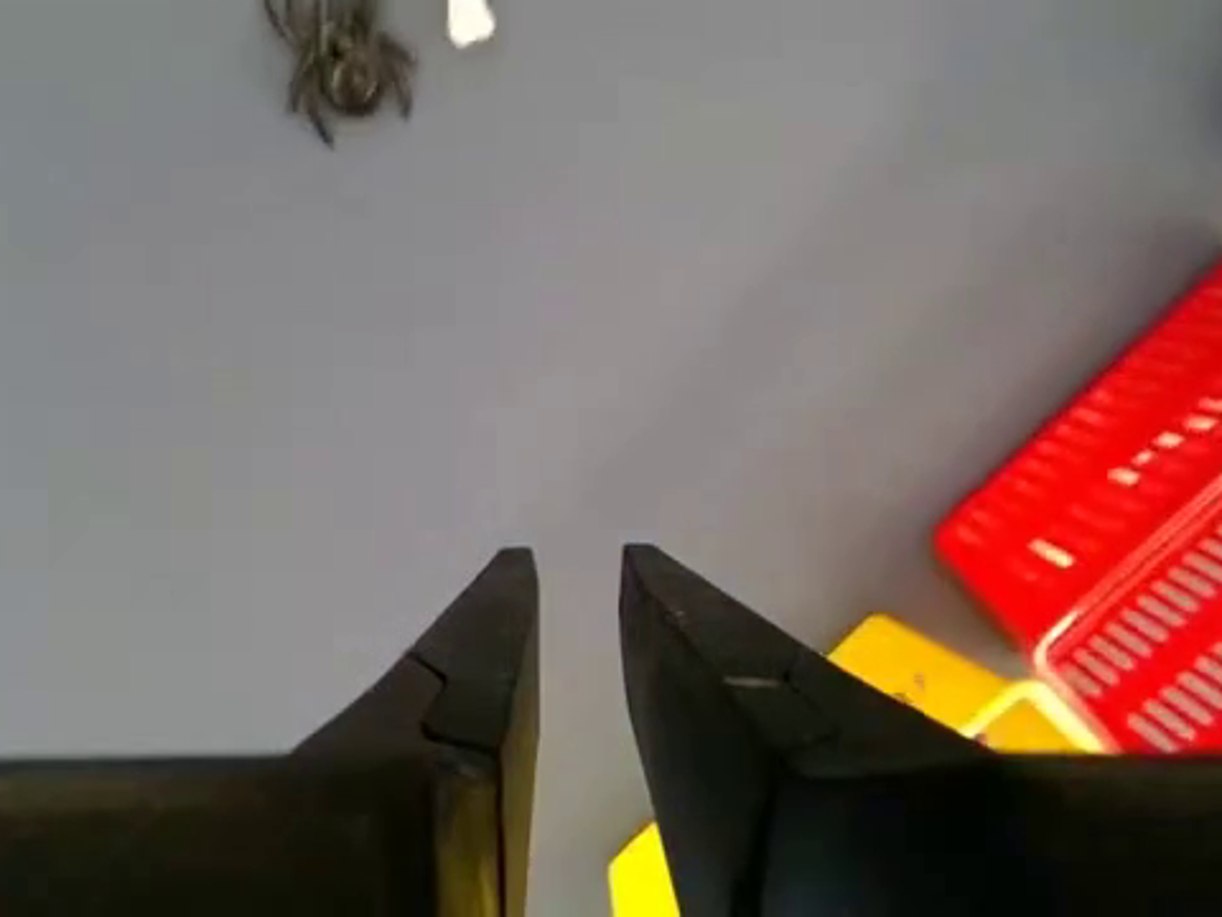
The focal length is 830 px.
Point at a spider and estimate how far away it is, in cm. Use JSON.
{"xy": [357, 64], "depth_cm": 16.9}
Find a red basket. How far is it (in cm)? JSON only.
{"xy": [1126, 543], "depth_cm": 20.4}
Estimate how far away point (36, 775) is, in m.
0.035
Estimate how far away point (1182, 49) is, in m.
0.215
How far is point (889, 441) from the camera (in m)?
0.241
